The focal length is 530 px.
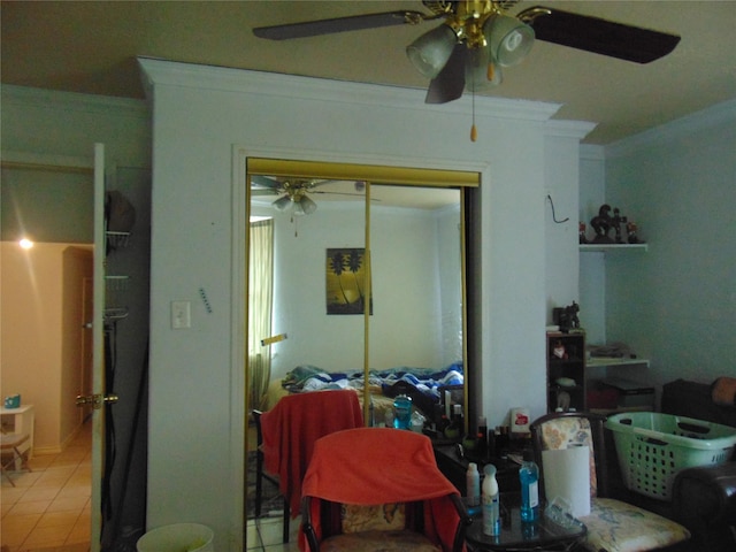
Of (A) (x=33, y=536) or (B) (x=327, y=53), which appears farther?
(A) (x=33, y=536)

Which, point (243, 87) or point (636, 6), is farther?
point (243, 87)

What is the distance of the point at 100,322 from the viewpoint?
2.31m

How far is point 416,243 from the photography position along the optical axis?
310cm

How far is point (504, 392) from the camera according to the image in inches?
119

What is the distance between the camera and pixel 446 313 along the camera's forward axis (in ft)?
10.2

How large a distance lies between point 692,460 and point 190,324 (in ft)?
8.14

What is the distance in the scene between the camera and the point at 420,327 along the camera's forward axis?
3088 mm

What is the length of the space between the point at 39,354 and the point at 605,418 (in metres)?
5.06

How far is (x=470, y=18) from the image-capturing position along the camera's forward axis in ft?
4.92

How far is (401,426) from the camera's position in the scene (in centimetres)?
299

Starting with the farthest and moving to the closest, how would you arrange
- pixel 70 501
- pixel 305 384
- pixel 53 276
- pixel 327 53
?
pixel 53 276
pixel 70 501
pixel 305 384
pixel 327 53

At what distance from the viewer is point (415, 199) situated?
306 cm

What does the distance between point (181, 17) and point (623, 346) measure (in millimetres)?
3488

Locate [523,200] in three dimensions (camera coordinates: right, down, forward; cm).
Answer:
(91, -44, 308)

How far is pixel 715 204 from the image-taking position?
10.7 ft

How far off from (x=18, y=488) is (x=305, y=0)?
4.12 m

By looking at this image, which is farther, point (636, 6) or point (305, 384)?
point (305, 384)

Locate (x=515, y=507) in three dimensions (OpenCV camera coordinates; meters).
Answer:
(0.63, 0.99, 2.24)

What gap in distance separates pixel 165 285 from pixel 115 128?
1073 mm

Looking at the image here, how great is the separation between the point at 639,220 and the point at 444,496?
2743mm

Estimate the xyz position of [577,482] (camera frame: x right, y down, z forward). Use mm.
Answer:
(894, 879, 2236)

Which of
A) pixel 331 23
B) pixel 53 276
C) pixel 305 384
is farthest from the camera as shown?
pixel 53 276
